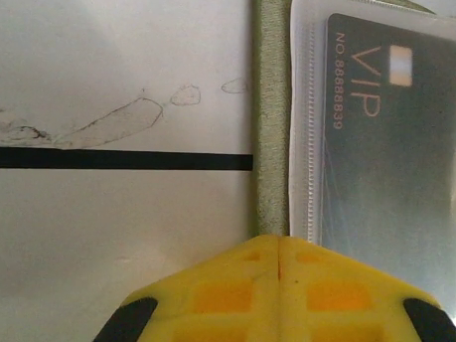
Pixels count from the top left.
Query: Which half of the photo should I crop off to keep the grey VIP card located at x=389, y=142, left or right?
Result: Left.
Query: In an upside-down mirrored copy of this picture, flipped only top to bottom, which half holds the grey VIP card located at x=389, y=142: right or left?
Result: Right.
